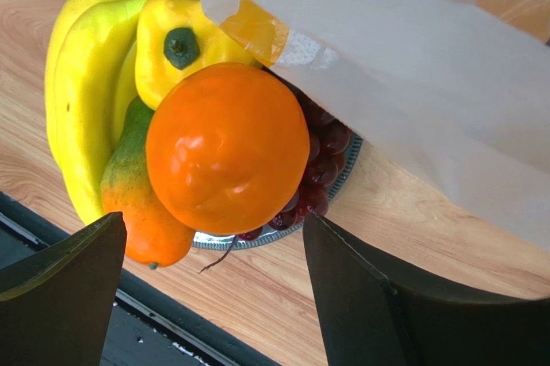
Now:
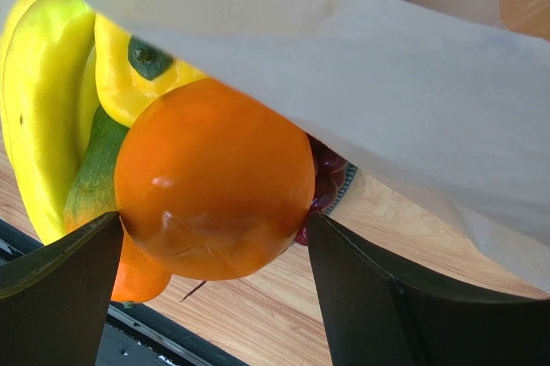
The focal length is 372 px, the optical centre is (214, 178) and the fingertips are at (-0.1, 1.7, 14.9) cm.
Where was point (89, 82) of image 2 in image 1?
[125, 79]
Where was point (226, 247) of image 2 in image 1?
[236, 194]
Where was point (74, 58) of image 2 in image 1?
[115, 58]
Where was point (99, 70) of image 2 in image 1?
[139, 62]
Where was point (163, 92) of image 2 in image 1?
[187, 75]
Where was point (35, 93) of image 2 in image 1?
[82, 85]
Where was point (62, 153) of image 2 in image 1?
[99, 139]
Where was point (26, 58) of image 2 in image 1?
[76, 55]
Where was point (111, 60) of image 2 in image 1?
[150, 53]
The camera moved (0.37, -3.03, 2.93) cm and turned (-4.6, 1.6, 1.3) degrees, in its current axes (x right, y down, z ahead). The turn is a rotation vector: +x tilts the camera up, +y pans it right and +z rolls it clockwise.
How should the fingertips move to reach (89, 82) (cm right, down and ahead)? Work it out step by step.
In image 1: (125, 79)
Lens distortion: small
With the camera's turn undone = (125, 79) rotated by (4.6, -1.6, -1.3) degrees = (109, 48)
Disparity in y = 48 - 82 = -34 px
Pixels from centre = 48 - 178 = -130 px
Depth = (focal length * move down - pixels from centre * move ahead) / disparity = (372 * (-3.03) - (-130) * 2.93) / (-34) = (-1127.16 - (-380.9)) / (-34) = -746.26 / (-34) = 21.9 cm
Right of the camera = (x - centre x) * depth / focal length = (89 - 214) * 21.9 / 372 = -7.4 cm
Down from the camera = (y - centre y) * depth / focal length = (82 - 178) * 21.9 / 372 = -5.7 cm
From the fingertips = (right, down, depth) - fingertips = (-7.4, -5.7, 21.9) - (-0.1, 1.7, 14.9) = (-7.3, -7.4, 7.0) cm
Is that point where the fingertips would close? no
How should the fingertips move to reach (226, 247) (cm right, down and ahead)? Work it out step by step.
In image 1: (236, 194)
Lens distortion: small
With the camera's turn undone = (236, 194) rotated by (4.6, -1.6, -1.3) degrees = (226, 164)
Disparity in y = 164 - 247 = -83 px
Pixels from centre = 164 - 178 = -14 px
Depth = (focal length * move down - pixels from centre * move ahead) / disparity = (372 * (-3.03) - (-14) * 2.93) / (-83) = (-1127.16 - (-41.02)) / (-83) = -1086.14 / (-83) = 13.1 cm
Right of the camera = (x - centre x) * depth / focal length = (226 - 214) * 13.1 / 372 = 0.4 cm
Down from the camera = (y - centre y) * depth / focal length = (247 - 178) * 13.1 / 372 = 2.4 cm
From the fingertips = (right, down, depth) - fingertips = (0.4, 2.4, 13.1) - (-0.1, 1.7, 14.9) = (0.5, 0.7, -1.8) cm
Is that point where the fingertips would close? yes
